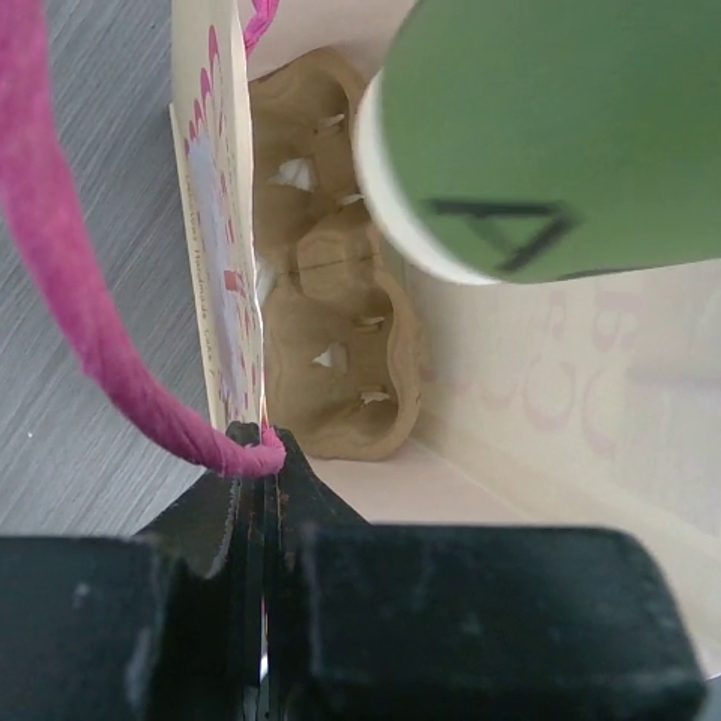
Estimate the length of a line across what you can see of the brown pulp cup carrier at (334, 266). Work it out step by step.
Real span ≈ 21.0 cm
Endpoints: (318, 52), (349, 459)
Apparent span = √((349 - 318)² + (459 - 52)²) = 408 px
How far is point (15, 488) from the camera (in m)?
0.37
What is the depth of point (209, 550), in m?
0.07
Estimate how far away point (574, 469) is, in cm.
20.8
